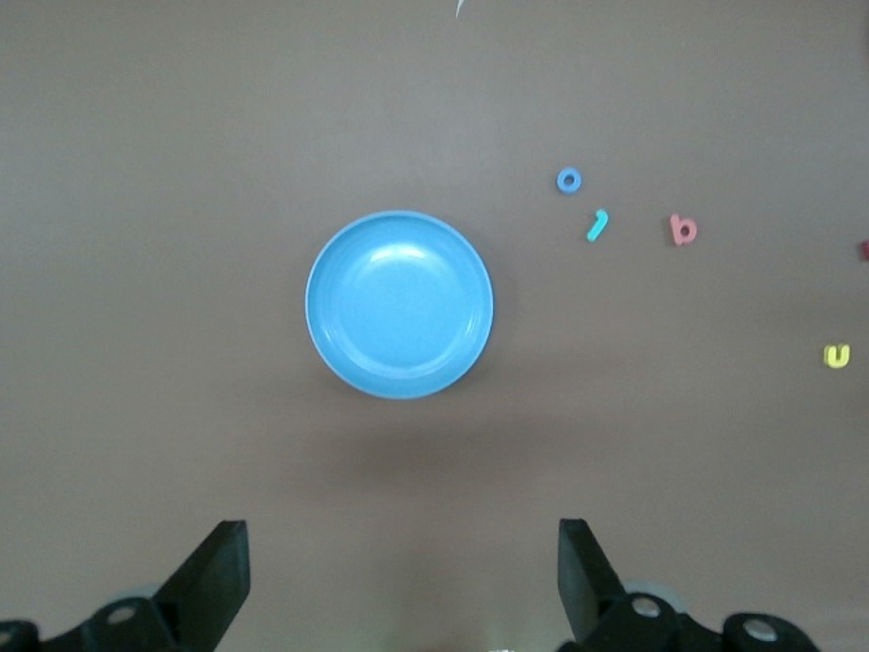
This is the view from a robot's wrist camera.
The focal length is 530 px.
[request] From the wrist cam's point of view, where is the blue plate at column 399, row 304 relative to the gripper's aim, horizontally and vertically? Reply in plain English.
[reply] Translate 3.3cm left and 5.5cm up.
[request] How far is the blue plate beyond where the jaws currently end, along the gripper axis? Reply in plain English.
[reply] 41.6cm forward.
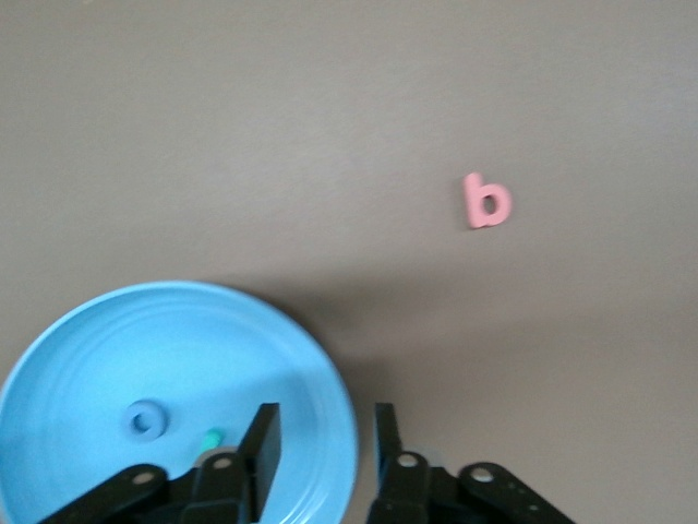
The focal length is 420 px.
[request] From the wrist cam's point of view, where is the blue plate at column 175, row 349 relative to the gripper's aim, horizontally and vertically? Reply in plain English.
[reply] Translate 9.5cm left and 0.6cm up.
[request] How far is the blue plate at column 175, row 349 beyond where the jaws currently end, along the gripper axis? Reply in plain English.
[reply] 8.5cm forward.
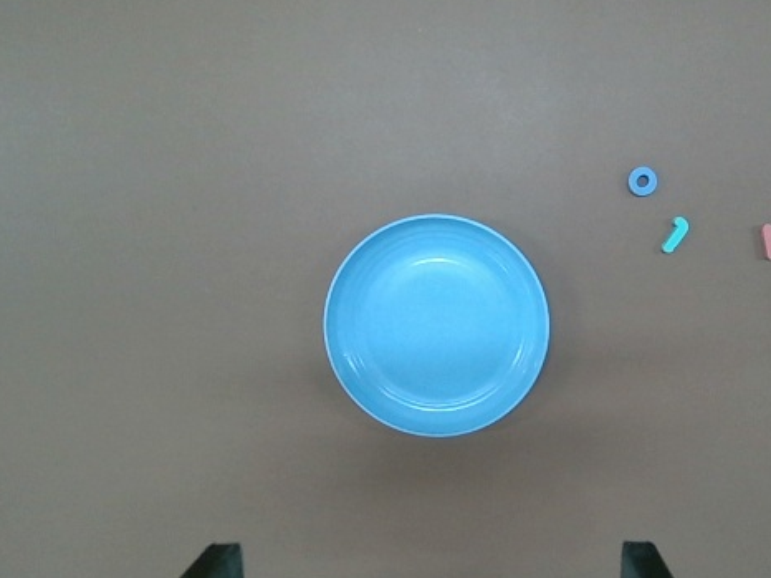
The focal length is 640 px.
[request] How far is the blue plate at column 439, row 325 beyond where the jaws currently end, along the gripper axis? Reply in plain English.
[reply] 42.1cm forward.
